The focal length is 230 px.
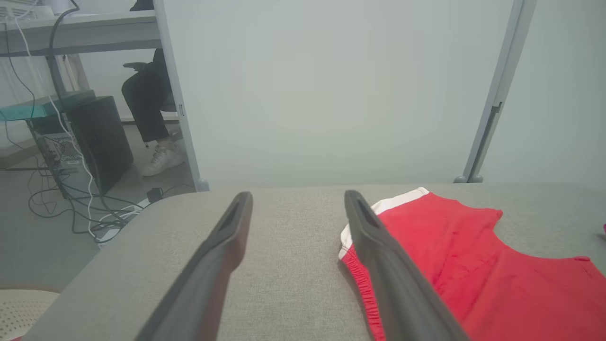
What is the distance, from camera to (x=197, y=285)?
0.201 ft

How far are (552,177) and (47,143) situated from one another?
2019 mm

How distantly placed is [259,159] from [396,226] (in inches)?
21.89

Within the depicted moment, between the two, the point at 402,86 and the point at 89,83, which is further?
the point at 89,83

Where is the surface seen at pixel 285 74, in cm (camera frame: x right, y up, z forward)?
(-5.0, 31.1, 68.3)

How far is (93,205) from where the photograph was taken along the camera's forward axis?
1.16 metres

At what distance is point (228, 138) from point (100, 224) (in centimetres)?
82.3

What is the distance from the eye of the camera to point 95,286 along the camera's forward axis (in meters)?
0.30

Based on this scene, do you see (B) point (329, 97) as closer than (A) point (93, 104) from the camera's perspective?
Yes

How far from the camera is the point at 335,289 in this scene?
28.0 cm

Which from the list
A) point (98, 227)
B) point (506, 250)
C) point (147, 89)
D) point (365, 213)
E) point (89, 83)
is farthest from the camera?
point (89, 83)

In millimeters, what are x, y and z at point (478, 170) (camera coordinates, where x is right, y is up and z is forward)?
(645, 34, 831)

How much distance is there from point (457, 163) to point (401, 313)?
93.7 cm

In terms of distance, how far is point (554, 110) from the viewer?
737 mm

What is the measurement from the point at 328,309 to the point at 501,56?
87.4cm

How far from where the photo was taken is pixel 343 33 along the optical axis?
63.8 centimetres

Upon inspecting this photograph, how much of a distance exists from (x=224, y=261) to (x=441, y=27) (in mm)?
835

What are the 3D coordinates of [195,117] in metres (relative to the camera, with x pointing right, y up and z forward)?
(-0.340, 0.199, 0.736)

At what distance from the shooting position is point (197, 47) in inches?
25.42

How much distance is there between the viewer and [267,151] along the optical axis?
79.2 cm

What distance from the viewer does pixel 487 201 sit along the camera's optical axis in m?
0.44

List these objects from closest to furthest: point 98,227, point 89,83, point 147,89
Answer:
point 98,227, point 147,89, point 89,83

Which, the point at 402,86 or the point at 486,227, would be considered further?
the point at 402,86
